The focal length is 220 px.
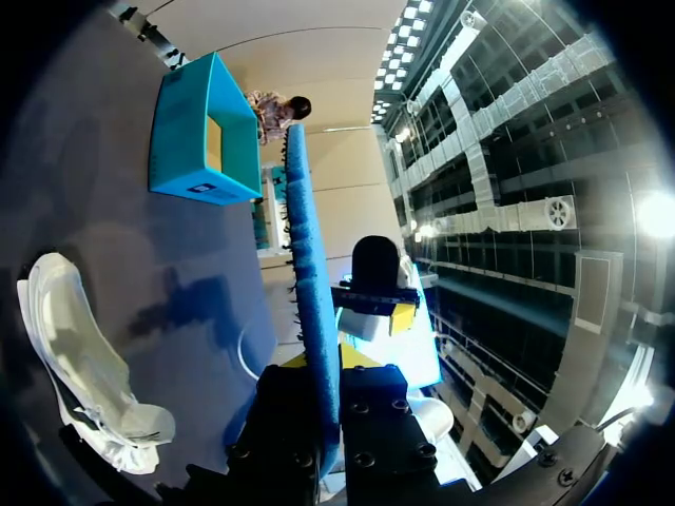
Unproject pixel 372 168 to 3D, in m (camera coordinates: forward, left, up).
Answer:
(2.479, -0.446, 1.074)

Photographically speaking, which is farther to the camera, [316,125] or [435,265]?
[435,265]

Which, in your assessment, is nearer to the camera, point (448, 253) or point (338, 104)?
point (338, 104)

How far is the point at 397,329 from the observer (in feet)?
0.652

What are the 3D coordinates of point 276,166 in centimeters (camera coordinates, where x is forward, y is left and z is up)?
(176.1, 50.3, 79.6)

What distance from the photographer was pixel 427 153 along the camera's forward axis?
212.30 inches

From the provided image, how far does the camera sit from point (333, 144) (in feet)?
8.199

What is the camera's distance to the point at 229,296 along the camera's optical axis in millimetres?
632

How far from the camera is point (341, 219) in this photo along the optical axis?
238.5cm

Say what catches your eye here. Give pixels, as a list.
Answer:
- insole (312,295)

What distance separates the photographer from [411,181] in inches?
253.85

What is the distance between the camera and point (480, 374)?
4.421 meters

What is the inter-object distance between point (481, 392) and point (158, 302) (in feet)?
22.434

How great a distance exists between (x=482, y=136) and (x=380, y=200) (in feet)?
10.446

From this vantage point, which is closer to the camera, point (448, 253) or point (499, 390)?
point (499, 390)

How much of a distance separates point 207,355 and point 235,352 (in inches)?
6.49

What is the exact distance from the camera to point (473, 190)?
14.431 ft

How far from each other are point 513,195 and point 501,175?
501mm
